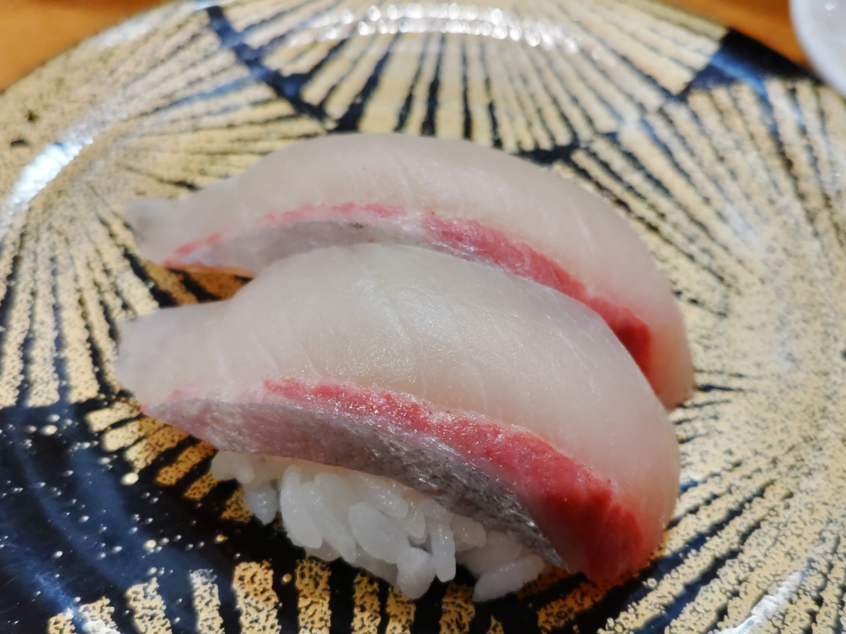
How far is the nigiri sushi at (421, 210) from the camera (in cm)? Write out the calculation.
Opposite edges: (124, 213), (693, 371)
True size ≈ 8.2 cm
Size in the image = √((693 − 124)² + (371 − 213)²) = 591 px
Focal length ≈ 880 px
Distance = focal length × true size / size in the image = 880 × 8.2 / 591 = 12.2 cm
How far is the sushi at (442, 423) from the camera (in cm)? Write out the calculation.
Opposite edges: (122, 325), (660, 539)
True size ≈ 7.1 cm
Size in the image = √((660 − 122)² + (539 − 325)²) = 579 px
Distance = focal length × true size / size in the image = 880 × 7.1 / 579 = 10.8 cm
